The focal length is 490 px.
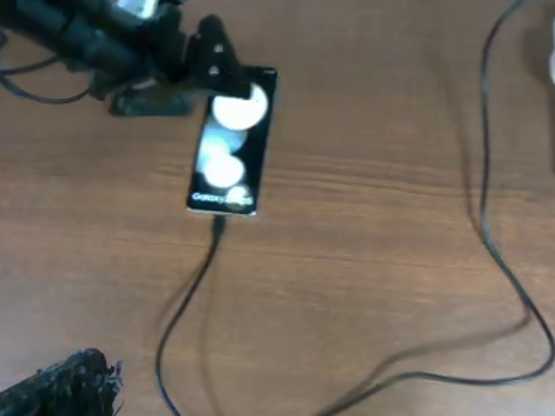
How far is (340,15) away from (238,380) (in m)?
0.40

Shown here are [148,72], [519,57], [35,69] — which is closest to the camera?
[148,72]

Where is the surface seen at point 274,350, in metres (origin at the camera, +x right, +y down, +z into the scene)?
(-0.001, 0.130, 0.447)

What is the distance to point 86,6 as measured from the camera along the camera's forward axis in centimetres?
37.0

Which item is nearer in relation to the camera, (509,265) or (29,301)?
(509,265)

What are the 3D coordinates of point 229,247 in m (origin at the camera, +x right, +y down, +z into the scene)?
(-0.044, 0.038, 0.483)

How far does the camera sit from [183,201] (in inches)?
19.86

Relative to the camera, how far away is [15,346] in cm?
48.8

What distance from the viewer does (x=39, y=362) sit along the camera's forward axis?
1.572 feet

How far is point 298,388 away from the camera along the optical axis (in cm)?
43.4

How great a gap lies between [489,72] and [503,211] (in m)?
0.16

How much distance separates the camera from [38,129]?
0.56 m

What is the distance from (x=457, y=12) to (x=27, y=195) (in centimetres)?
50.0

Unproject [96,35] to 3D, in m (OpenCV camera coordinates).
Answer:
(-0.132, -0.128, 0.378)

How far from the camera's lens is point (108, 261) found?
19.62 inches

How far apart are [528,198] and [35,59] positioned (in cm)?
55.7

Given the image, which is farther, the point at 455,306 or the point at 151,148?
the point at 151,148

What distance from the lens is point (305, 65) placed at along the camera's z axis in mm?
531

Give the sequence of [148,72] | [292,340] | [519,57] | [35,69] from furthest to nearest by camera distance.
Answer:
[35,69]
[519,57]
[292,340]
[148,72]

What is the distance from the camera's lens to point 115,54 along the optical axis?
0.39 meters

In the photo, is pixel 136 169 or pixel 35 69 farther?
pixel 35 69

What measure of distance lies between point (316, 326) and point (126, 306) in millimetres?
181

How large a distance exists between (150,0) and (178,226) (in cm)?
20.7
